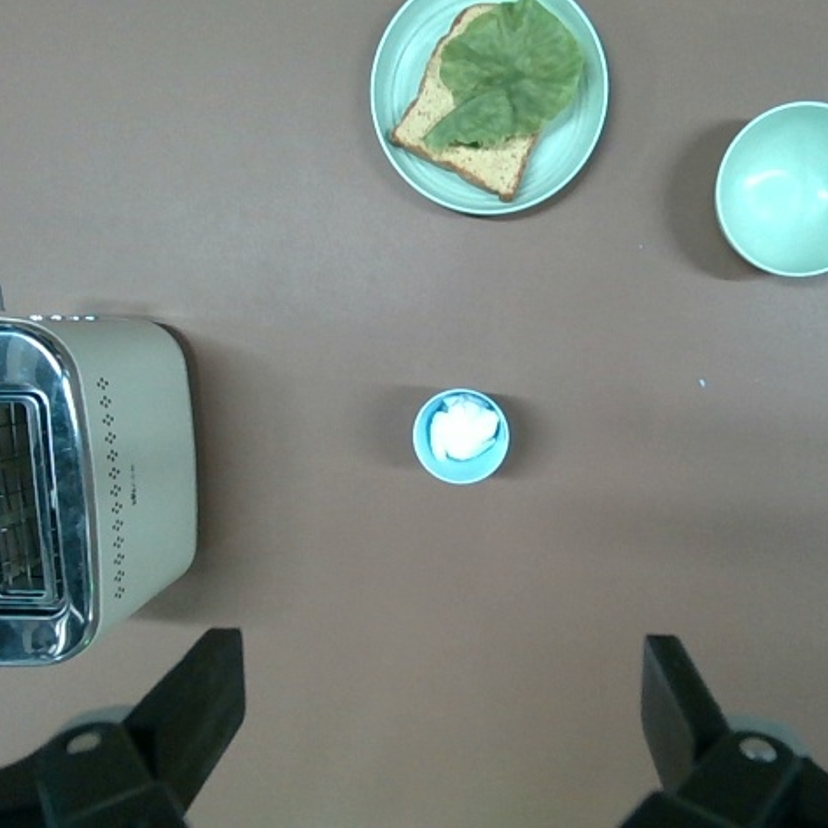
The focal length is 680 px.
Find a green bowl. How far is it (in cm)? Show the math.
Position in the image: (800, 188)
Endpoints: (802, 102), (802, 277)
Apparent size = 277 - 102 = 175 px
Actual size ≈ 14.0 cm
Depth = focal length · actual size / apparent size = 680 · 14.0 / 175 = 54.4 cm
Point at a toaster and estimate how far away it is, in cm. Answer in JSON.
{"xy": [53, 489], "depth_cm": 46.9}
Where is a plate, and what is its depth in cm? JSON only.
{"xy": [401, 60], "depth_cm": 58.1}
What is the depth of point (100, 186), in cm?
61.4
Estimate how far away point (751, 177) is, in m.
0.577
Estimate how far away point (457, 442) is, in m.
0.592
